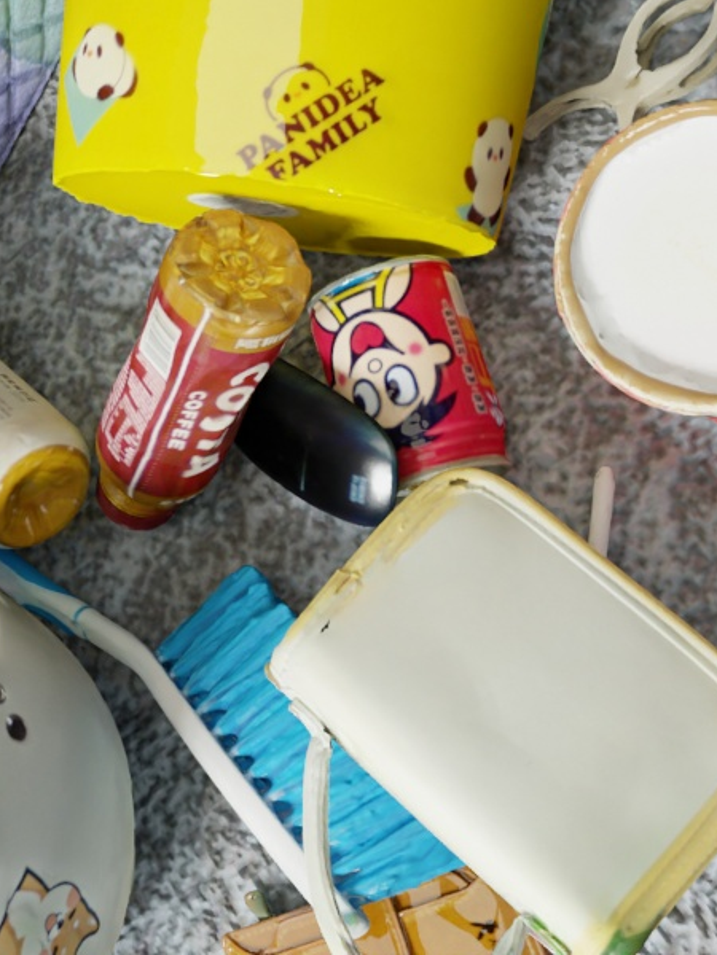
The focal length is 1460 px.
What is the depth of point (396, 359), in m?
0.588
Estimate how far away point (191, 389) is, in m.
0.588
